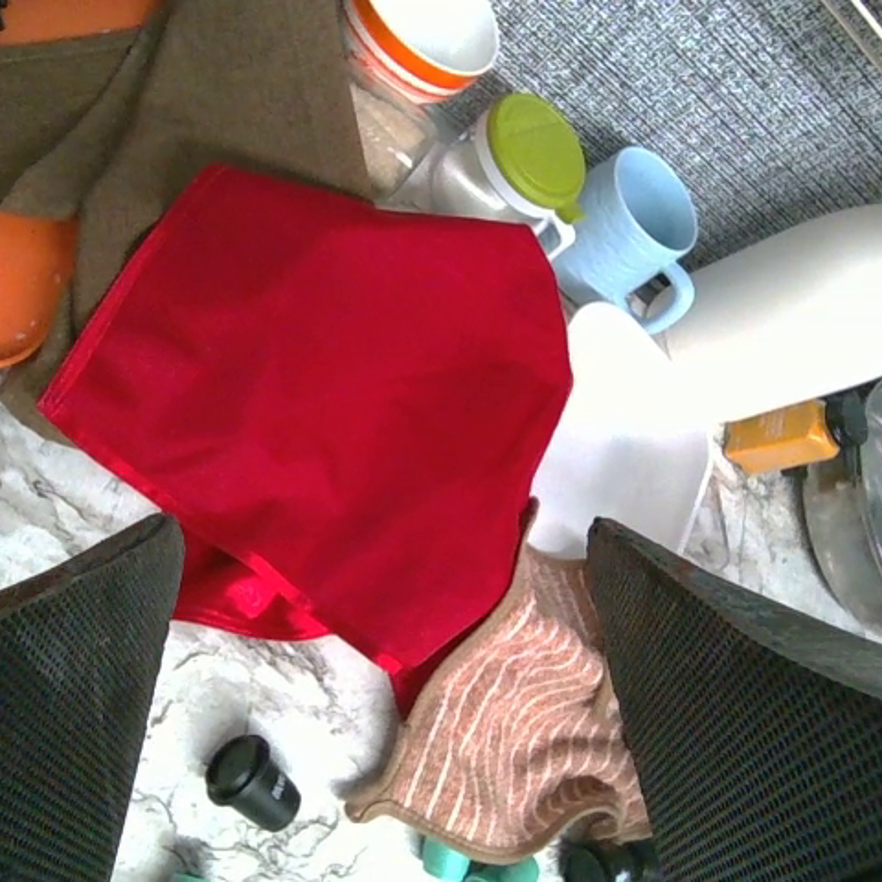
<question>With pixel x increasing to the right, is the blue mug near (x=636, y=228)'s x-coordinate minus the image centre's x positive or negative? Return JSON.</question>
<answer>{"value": "positive"}</answer>
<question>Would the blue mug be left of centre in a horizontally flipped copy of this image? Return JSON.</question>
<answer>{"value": "yes"}</answer>
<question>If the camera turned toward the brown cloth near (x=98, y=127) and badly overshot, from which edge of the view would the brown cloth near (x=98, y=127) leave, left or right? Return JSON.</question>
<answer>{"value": "right"}</answer>
